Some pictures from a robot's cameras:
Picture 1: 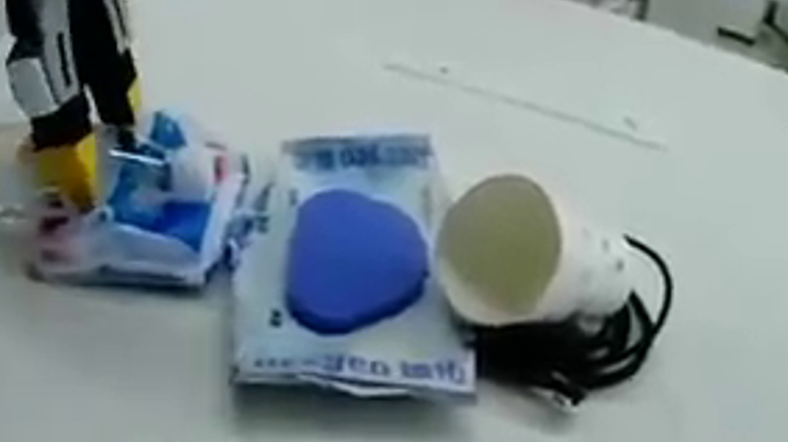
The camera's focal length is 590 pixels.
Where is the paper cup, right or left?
right
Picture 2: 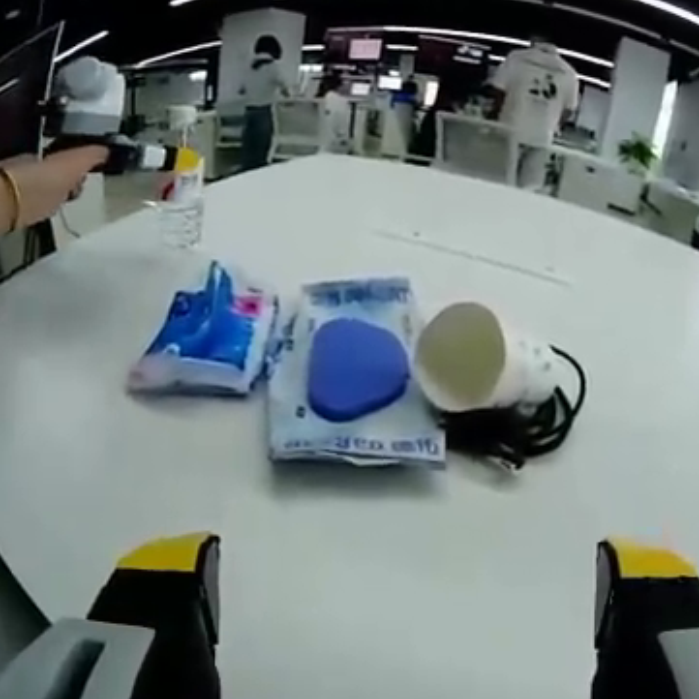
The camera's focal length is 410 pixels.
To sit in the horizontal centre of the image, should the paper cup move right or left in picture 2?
left
